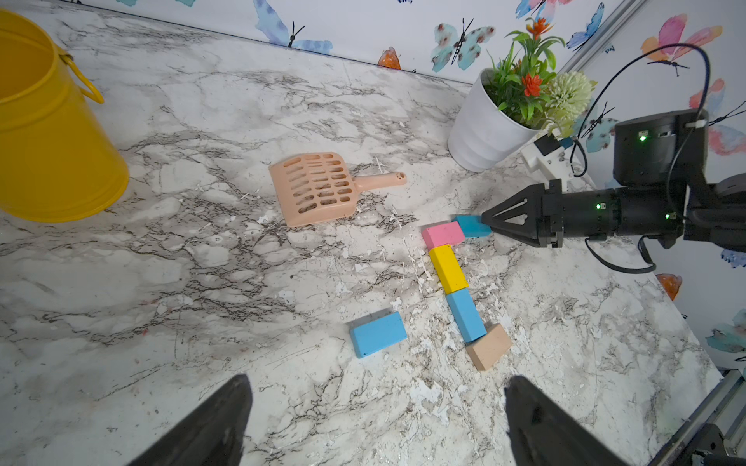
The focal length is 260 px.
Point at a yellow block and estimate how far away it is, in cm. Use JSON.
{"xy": [447, 268], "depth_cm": 34.5}
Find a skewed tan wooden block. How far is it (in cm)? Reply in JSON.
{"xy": [488, 346], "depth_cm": 31.9}
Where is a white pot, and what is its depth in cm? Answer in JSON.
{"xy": [484, 129], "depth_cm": 40.8}
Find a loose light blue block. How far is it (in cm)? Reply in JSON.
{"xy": [378, 334], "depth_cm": 27.9}
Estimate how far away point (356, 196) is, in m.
0.338
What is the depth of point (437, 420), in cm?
27.7
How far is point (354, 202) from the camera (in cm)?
33.3
